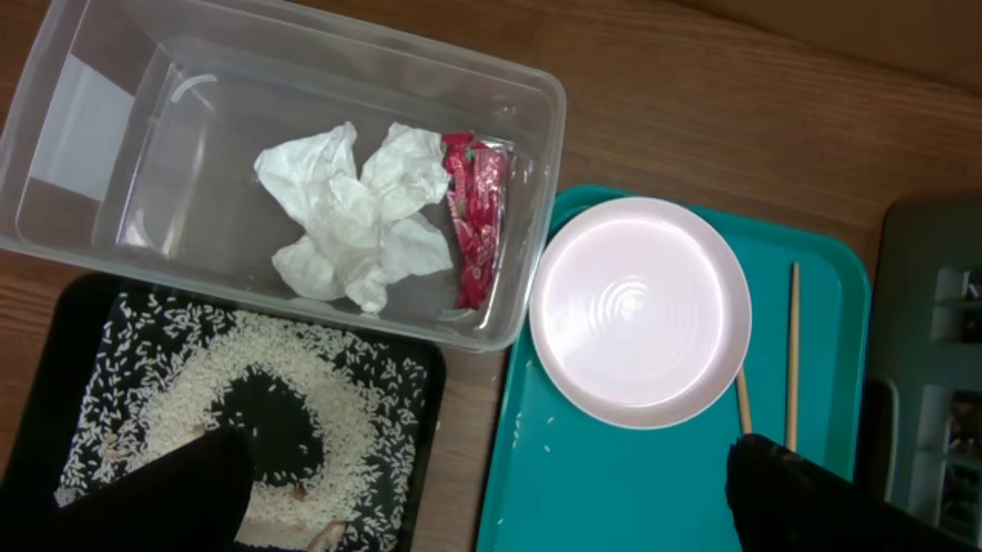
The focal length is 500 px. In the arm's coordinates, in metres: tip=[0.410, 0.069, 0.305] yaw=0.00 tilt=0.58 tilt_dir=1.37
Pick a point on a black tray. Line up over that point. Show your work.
Black tray: pixel (39, 457)
Spot straight below the gripper: (440, 364)
Offset right in the picture ≈ -0.284 m
Offset up in the picture ≈ -0.066 m
Picture right, in the arm's axes = (cos(yaw), sin(yaw)) = (cos(0.00), sin(0.00)) = (1.000, 0.000)
Picture up, in the arm's axes = (-sin(yaw), cos(yaw)) = (0.000, 1.000)
Move = offset right · picture right + offset up · picture up = -0.284 · (1.000, 0.000) + (-0.066) · (0.000, 1.000) = (-0.284, -0.066) m
Target = tip + move = (0.410, 0.069) + (-0.284, -0.066) = (0.126, 0.003) m
Length of the move = √((-0.284)² + (-0.066)²) = 0.292 m
Lined up before moving (within 0.02 m)? 0.292 ≥ 0.02, so no
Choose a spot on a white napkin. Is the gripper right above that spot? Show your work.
White napkin: pixel (365, 246)
Spot straight below the gripper: (440, 364)
Offset right in the picture ≈ -0.057 m
Offset up in the picture ≈ 0.087 m
Picture right, in the arm's axes = (cos(yaw), sin(yaw)) = (cos(0.00), sin(0.00)) = (1.000, 0.000)
Picture up, in the arm's axes = (-sin(yaw), cos(yaw)) = (0.000, 1.000)
Move = offset right · picture right + offset up · picture up = -0.057 · (1.000, 0.000) + 0.087 · (0.000, 1.000) = (-0.057, 0.087) m
Target = tip + move = (0.410, 0.069) + (-0.057, 0.087) = (0.353, 0.156) m
Length of the move = √((-0.057)² + 0.087²) = 0.104 m
Lined up (within 0.02 m)? 0.104 ≥ 0.02, so no
